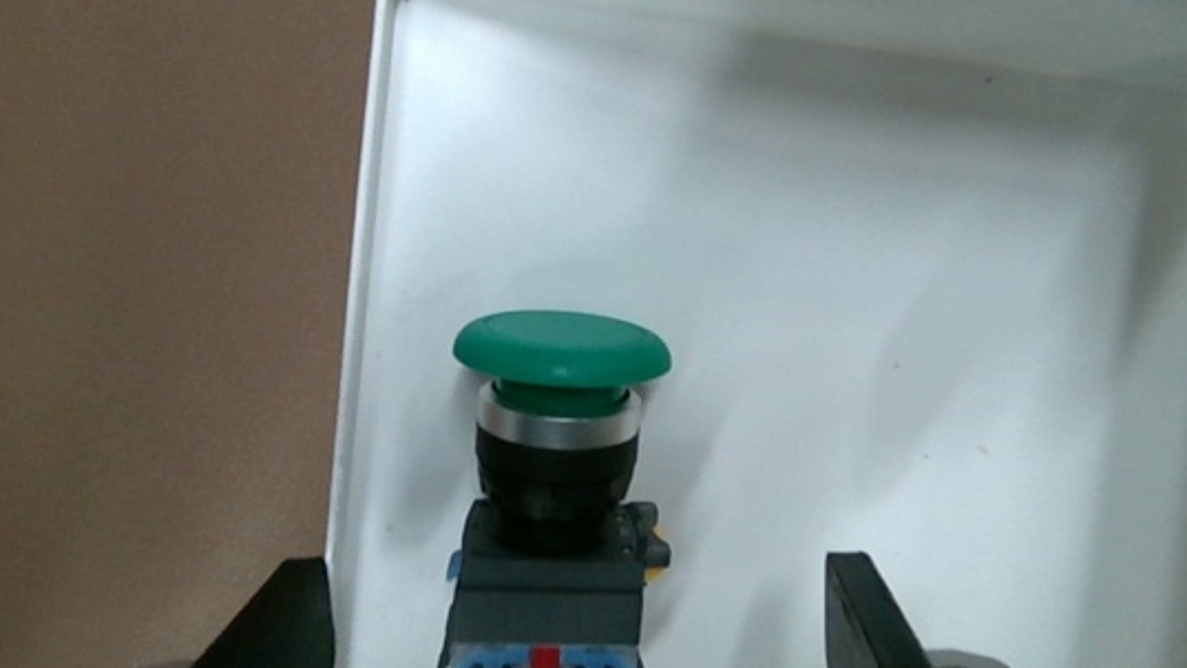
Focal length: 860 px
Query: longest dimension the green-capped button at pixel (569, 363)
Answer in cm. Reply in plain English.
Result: I'd guess 3.9 centimetres.
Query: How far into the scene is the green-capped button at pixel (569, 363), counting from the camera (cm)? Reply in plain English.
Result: I'd estimate 15.0 centimetres.
